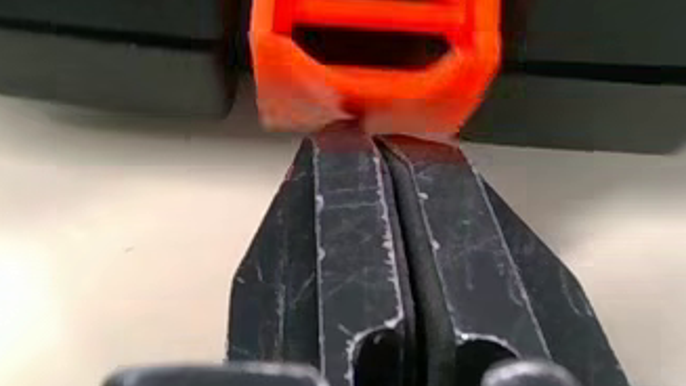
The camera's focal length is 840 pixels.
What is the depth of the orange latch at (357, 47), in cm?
9.7
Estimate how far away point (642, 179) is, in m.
0.136
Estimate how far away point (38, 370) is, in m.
0.118
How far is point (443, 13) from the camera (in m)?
0.097
